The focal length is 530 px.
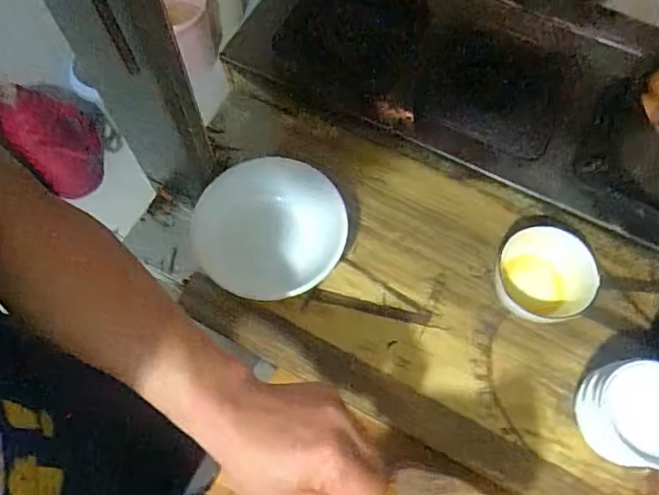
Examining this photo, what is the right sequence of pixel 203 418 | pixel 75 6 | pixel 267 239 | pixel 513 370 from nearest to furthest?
pixel 203 418, pixel 75 6, pixel 513 370, pixel 267 239

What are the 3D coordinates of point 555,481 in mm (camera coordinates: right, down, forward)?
(227, 235, 537)

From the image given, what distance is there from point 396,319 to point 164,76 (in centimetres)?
34.6

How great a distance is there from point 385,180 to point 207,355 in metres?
0.36

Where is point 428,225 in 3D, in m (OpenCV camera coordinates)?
(0.120, -0.026, 0.648)

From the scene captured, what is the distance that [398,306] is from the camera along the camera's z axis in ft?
2.00

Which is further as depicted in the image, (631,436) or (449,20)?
(449,20)

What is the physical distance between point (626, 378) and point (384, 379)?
23.4 cm

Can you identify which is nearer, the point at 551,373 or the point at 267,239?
the point at 551,373

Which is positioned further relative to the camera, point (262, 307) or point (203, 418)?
point (262, 307)

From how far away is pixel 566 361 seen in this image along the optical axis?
58.3cm

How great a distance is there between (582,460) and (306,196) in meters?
0.40

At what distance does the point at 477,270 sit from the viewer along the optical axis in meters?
0.62

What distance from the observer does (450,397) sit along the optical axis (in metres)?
0.57

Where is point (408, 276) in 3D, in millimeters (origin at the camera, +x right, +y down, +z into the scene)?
(93, 34, 624)

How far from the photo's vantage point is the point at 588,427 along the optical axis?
1.731 ft

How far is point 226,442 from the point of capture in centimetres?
36.3

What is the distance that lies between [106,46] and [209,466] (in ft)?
1.37

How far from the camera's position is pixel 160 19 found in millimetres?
416

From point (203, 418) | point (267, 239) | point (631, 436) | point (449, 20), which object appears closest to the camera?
point (203, 418)

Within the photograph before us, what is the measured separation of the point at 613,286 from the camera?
0.61 metres

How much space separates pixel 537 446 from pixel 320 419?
0.30m

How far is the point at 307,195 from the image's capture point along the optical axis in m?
0.61
